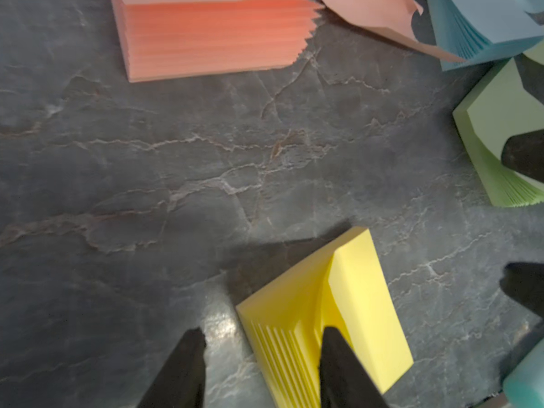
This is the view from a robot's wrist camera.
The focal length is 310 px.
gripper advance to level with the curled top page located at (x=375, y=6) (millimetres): 145
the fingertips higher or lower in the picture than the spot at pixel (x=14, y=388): higher
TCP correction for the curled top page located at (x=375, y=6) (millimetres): 72 to the right and 87 up
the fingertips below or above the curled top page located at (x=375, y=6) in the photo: below
